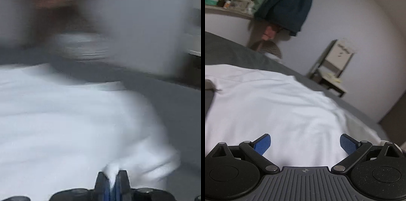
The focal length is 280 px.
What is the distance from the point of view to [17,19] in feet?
5.092

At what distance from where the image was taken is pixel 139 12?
163.1 centimetres

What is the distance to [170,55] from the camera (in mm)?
1716

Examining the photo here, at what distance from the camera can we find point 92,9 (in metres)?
1.682

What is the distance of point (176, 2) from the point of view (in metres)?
1.550

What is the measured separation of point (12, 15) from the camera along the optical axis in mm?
1484

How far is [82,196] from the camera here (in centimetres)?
9.9

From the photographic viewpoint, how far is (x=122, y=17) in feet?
5.465

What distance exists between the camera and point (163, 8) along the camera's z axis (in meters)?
1.585
